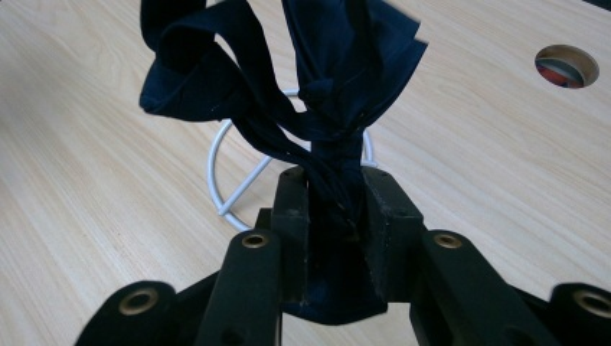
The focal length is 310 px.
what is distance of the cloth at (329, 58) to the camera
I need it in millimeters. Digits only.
81
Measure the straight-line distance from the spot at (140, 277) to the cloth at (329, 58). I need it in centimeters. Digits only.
22.6
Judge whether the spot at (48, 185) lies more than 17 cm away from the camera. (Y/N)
Y.
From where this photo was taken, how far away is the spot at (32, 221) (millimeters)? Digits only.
261
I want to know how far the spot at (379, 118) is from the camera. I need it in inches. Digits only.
10.5
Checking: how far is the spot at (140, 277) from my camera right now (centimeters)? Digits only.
23.2
